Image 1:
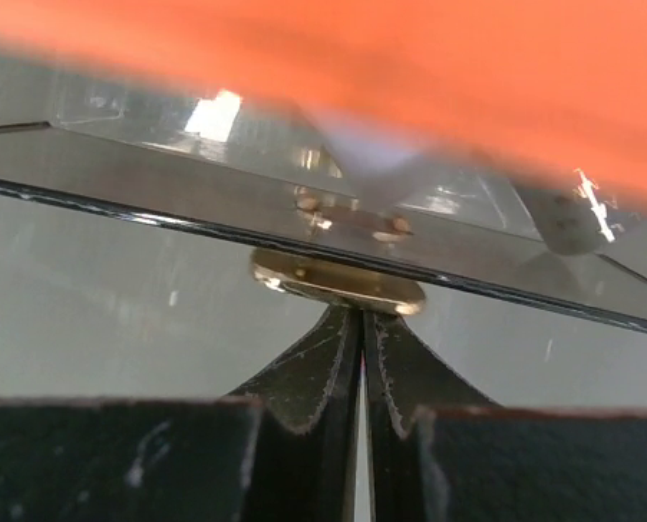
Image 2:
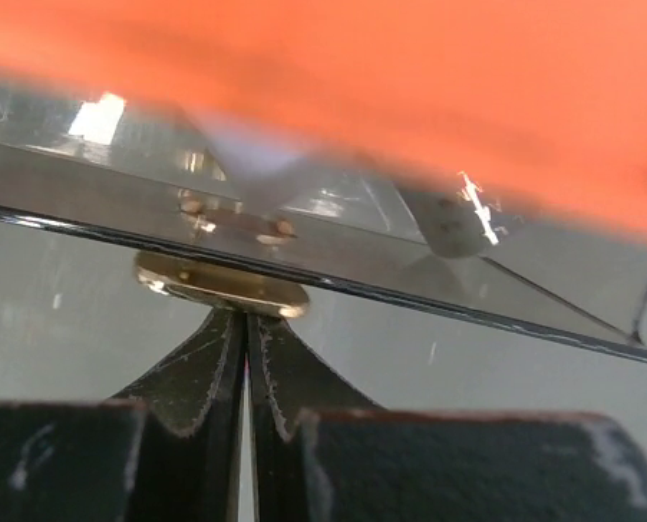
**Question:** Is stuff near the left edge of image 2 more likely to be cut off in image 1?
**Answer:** no

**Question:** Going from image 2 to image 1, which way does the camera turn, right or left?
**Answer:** left

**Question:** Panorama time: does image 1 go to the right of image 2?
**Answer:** no

